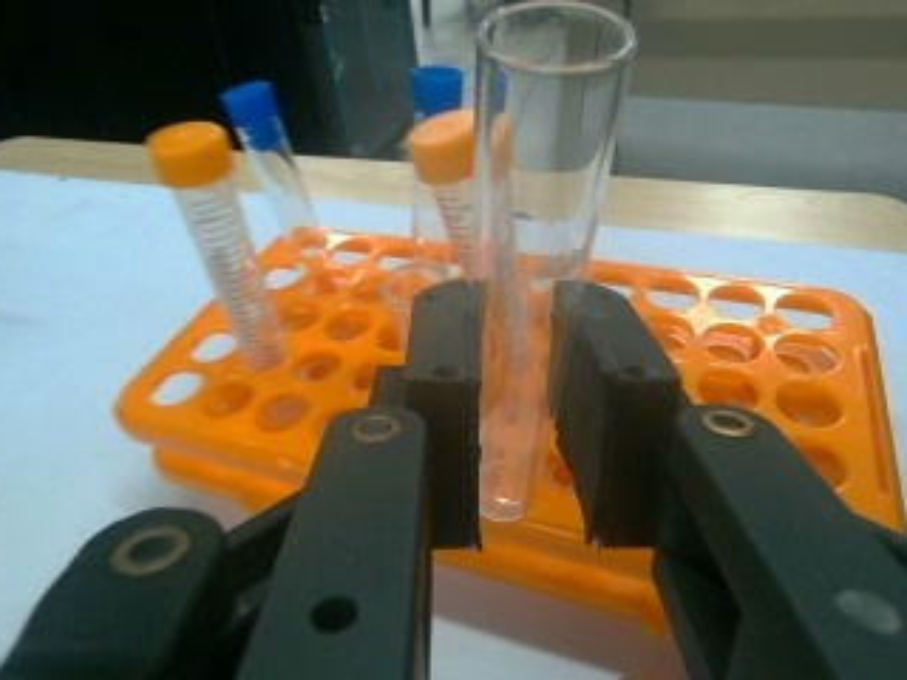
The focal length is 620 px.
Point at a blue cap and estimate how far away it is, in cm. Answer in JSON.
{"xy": [250, 106], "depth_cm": 20.8}
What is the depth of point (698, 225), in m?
0.385
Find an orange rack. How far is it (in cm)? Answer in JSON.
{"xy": [769, 344], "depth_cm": 20.5}
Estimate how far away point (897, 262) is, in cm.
31.0
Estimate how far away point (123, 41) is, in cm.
117.3
